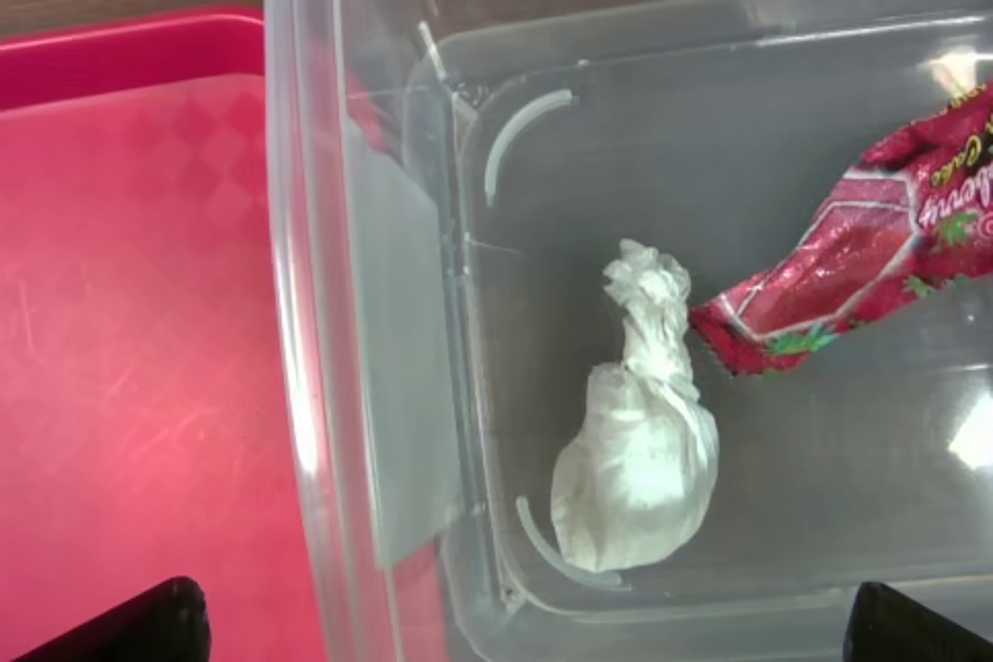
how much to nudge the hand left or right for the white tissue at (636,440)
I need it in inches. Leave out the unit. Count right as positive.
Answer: 1.0
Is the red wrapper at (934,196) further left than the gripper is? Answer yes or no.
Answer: No.
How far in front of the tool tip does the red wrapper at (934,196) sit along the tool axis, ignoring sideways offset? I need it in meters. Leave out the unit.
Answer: 0.114
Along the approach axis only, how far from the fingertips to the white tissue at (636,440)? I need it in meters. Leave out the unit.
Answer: 0.069
